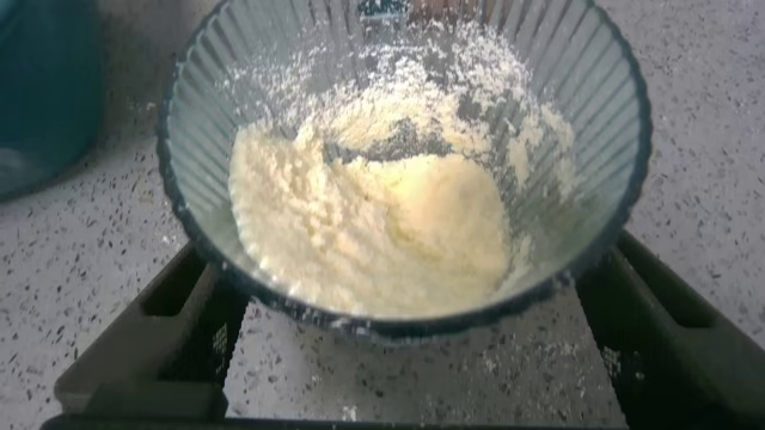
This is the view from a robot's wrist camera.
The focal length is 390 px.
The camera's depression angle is 67°.
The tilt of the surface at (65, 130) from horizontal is 76°.
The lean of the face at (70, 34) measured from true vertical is 20°.
